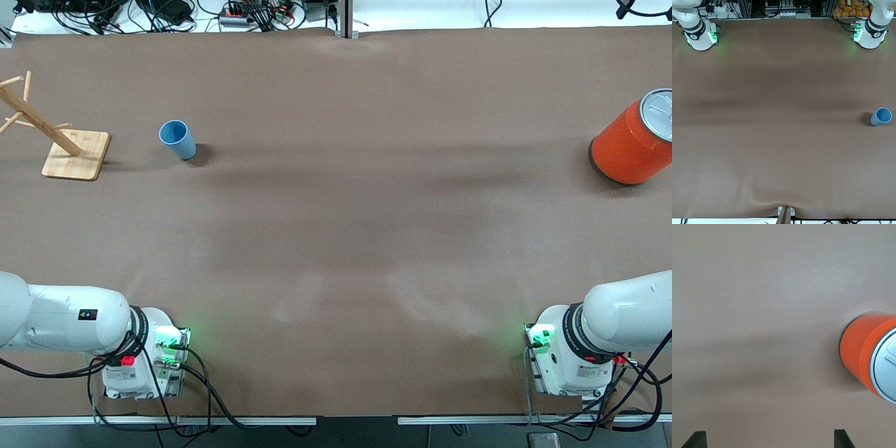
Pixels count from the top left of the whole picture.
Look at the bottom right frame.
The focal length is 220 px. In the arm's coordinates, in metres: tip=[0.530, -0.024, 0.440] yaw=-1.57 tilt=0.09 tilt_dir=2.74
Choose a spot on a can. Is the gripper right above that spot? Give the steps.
Can: pixel (895, 362)
Spot straight below the gripper: (785, 343)
Error right in the image: about 0.210 m
Error up in the image: about -0.006 m
Image right, in the arm's axes = (cos(yaw), sin(yaw)) = (cos(-1.57), sin(-1.57)) = (0.001, -1.000)
Image up, in the arm's axes = (-sin(yaw), cos(yaw)) = (1.000, 0.001)
Move = error right * image right + error up * image up = 0.210 * (0.001, -1.000) + (-0.006) * (1.000, 0.001) = (-0.006, -0.210) m
New position = tip + move = (0.530, -0.024) + (-0.006, -0.210) = (0.524, -0.234) m
Length of the move = sqrt((-0.006)^2 + (-0.210)^2) = 0.210 m
Lined up (within 0.02 m)? 0.210 >= 0.02, so no
